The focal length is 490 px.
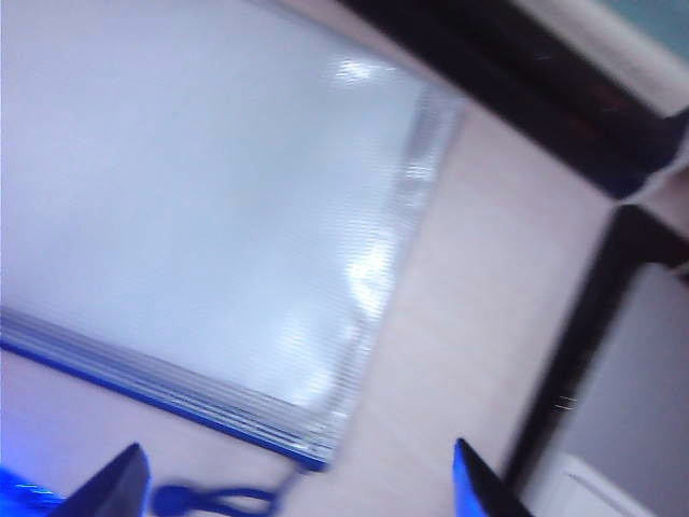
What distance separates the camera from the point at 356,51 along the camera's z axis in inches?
12.26

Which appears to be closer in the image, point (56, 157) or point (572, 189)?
point (56, 157)

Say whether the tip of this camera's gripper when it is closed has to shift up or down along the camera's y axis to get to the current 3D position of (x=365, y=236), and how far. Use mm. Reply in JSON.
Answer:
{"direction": "up", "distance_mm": 49}

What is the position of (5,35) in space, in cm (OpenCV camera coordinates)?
(-18.5, -11.9, 26.1)

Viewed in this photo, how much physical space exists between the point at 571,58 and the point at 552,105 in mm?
27

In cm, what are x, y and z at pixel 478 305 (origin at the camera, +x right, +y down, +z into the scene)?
(7.9, 3.0, 30.1)

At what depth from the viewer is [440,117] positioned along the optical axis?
31.8 centimetres

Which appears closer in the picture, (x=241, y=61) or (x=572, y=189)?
(x=241, y=61)

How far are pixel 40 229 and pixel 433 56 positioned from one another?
247mm

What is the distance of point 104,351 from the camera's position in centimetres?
24.8

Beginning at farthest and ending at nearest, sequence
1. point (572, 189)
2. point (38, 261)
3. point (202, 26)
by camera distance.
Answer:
point (572, 189)
point (202, 26)
point (38, 261)

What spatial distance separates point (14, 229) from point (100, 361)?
0.08 metres

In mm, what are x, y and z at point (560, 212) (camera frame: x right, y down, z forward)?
(139, -29, 326)

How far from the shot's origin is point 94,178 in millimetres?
260

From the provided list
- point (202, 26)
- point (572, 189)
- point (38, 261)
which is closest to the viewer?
point (38, 261)

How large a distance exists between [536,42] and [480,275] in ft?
0.46

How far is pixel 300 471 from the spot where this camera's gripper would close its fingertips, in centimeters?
18.3

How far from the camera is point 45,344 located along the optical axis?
0.24 m

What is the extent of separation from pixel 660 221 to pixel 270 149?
269 mm

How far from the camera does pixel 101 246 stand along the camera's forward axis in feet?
0.84

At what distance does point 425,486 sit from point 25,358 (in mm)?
218

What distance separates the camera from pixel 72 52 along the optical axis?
268mm

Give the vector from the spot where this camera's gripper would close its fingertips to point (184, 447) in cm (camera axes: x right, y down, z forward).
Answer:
(-7.5, 6.0, 15.4)

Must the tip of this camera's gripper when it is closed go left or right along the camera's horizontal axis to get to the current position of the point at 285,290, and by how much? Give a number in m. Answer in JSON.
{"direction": "left", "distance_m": 0.027}

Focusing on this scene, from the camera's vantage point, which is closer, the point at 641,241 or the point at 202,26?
the point at 202,26

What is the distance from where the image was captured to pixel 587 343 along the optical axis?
0.30 metres

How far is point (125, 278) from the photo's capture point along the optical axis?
256 mm
